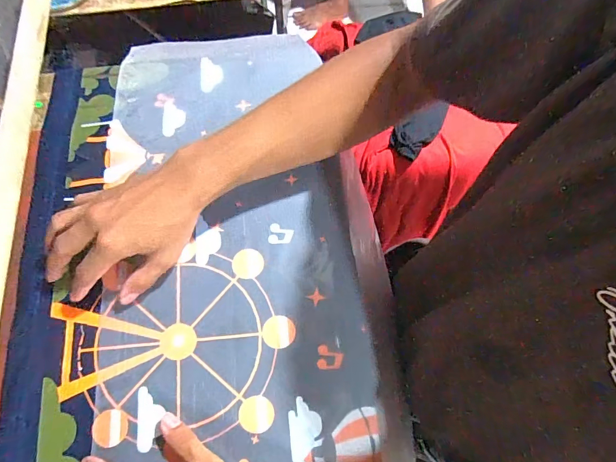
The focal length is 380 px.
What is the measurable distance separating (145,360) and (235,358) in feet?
0.27

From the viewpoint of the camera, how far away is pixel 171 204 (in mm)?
316

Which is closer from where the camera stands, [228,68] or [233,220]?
[233,220]

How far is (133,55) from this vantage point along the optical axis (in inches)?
18.92

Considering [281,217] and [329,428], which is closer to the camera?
[329,428]

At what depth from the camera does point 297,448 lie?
0.31 m

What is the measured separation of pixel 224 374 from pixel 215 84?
325 mm

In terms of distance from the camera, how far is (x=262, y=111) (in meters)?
0.34

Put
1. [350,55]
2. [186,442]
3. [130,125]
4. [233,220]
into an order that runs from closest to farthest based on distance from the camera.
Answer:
[186,442] < [350,55] < [233,220] < [130,125]

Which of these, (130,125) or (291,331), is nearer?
(291,331)

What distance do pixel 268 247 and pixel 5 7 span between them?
0.29 m

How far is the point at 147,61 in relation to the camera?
47.0 centimetres

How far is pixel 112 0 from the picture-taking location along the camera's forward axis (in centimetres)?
56.0

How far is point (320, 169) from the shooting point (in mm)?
393

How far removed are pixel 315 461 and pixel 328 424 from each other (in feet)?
0.10

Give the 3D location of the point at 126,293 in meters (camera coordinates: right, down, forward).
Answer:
(-0.164, 0.056, 0.330)

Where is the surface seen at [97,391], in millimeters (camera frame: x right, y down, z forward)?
(-189, 144, 322)

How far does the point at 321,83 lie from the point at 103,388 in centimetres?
33.4

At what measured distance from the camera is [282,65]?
46.7 cm

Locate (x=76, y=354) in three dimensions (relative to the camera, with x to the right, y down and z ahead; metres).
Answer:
(-0.214, 0.114, 0.333)

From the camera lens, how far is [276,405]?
319mm

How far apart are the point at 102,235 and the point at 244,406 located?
0.615 ft

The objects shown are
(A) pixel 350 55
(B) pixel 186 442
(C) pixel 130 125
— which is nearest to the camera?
(B) pixel 186 442
